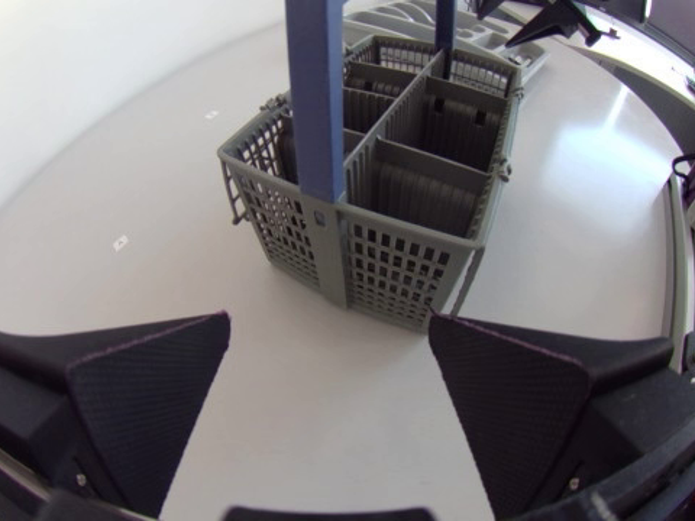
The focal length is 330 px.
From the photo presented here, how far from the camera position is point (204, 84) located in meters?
0.477

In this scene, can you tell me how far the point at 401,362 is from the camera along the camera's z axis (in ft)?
0.721

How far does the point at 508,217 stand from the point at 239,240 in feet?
0.826

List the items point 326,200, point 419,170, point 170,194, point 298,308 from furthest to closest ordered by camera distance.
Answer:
point 170,194
point 298,308
point 419,170
point 326,200

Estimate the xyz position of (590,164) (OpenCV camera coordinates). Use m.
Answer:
(0.316, -0.116, 0.326)

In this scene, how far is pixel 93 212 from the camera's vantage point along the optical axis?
12.59 inches

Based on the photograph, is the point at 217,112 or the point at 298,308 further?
the point at 217,112

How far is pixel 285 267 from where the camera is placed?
0.251m

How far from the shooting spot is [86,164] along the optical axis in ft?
1.253

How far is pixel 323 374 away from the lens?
0.714 feet

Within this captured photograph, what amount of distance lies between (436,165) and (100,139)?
0.549m

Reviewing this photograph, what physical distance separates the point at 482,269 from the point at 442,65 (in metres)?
0.180

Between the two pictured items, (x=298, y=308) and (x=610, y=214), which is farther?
(x=610, y=214)

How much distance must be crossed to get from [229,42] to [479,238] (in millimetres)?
759

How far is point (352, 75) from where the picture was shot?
0.828 ft

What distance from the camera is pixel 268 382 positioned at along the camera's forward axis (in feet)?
0.704

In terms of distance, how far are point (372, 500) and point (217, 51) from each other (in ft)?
2.628

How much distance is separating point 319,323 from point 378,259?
8.7cm

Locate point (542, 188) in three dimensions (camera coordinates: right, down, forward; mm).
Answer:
(212, -73, 304)

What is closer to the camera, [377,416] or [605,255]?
[377,416]

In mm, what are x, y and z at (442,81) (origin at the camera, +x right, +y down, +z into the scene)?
(77, -139, 223)

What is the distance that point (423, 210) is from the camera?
0.205 metres

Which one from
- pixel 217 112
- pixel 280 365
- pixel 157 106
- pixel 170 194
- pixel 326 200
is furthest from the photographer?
pixel 157 106
